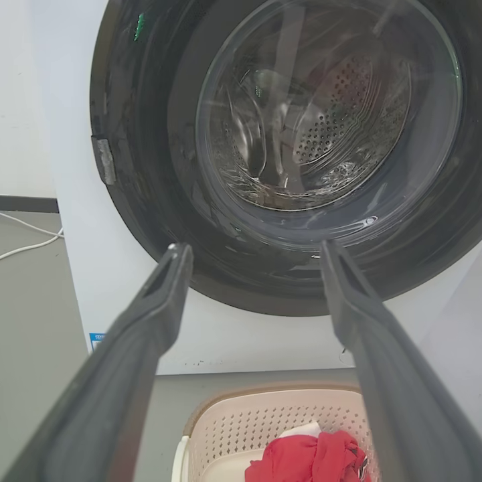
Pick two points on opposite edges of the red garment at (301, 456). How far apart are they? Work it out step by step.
Real span ~ 15.1 cm
Edge pixels: (263, 456), (365, 456)
Apparent span = 365 - 263 = 102 px
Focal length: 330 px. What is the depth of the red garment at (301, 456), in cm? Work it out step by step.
Depth = focal length * real span / apparent span = 330 * 15.1 / 102 = 48.9 cm
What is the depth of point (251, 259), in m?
0.446
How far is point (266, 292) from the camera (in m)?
0.464
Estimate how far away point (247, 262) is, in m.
0.445
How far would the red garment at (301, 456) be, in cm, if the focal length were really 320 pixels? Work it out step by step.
Depth = focal length * real span / apparent span = 320 * 15.1 / 102 = 47.4 cm
